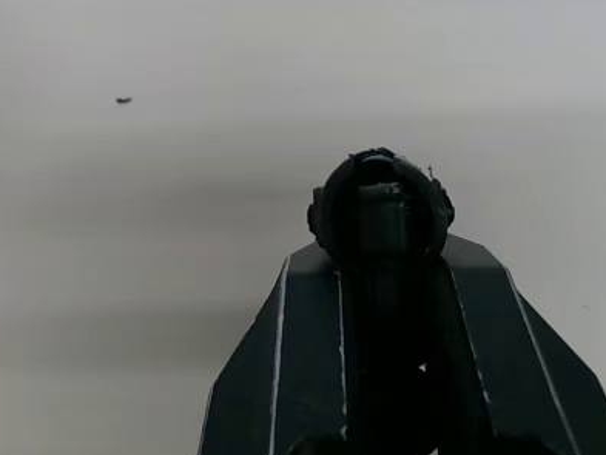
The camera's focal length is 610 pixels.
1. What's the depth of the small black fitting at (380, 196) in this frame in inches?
3 inches
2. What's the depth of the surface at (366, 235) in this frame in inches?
3 inches
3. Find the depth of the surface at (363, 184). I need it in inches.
3 inches
